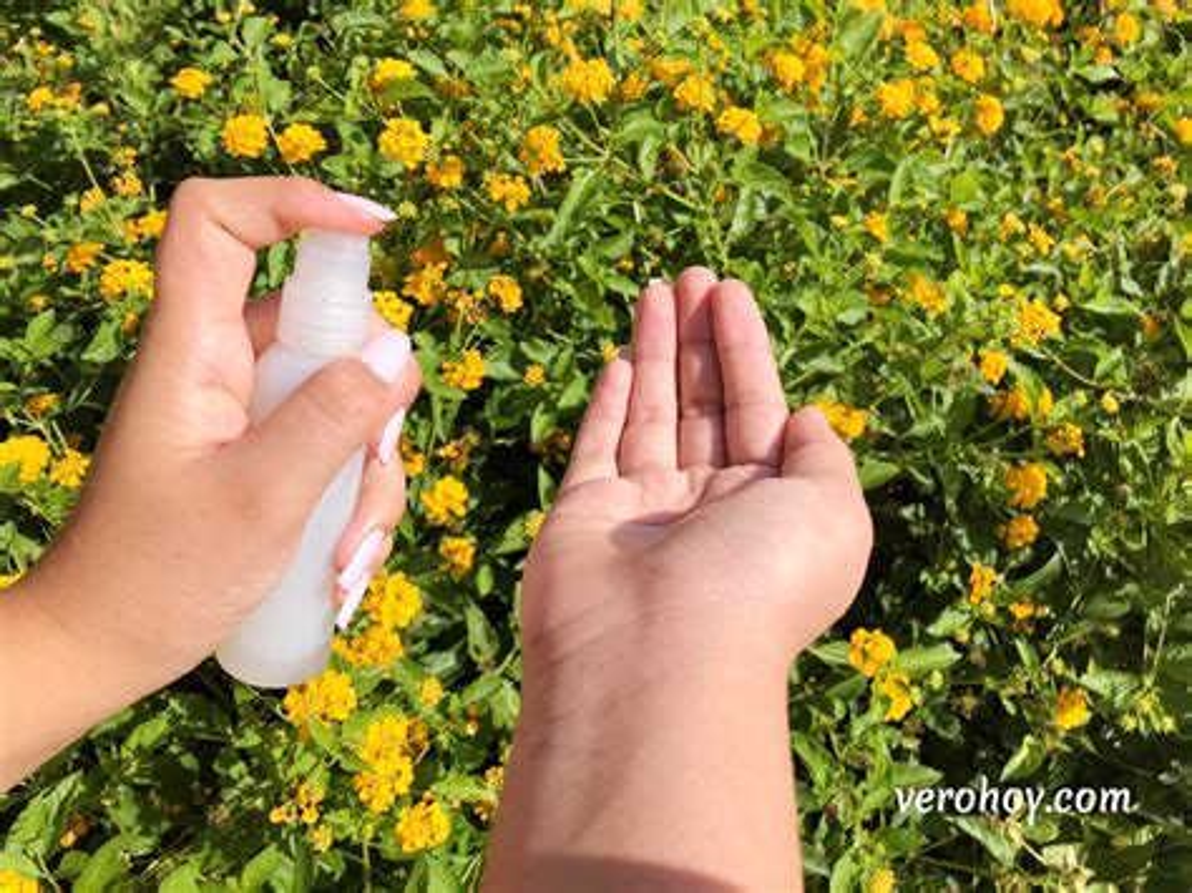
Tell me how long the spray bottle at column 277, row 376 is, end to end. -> Around 12.6 cm long.
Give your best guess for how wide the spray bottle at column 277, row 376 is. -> Roughly 3.4 cm.
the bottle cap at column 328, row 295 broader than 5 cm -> No.
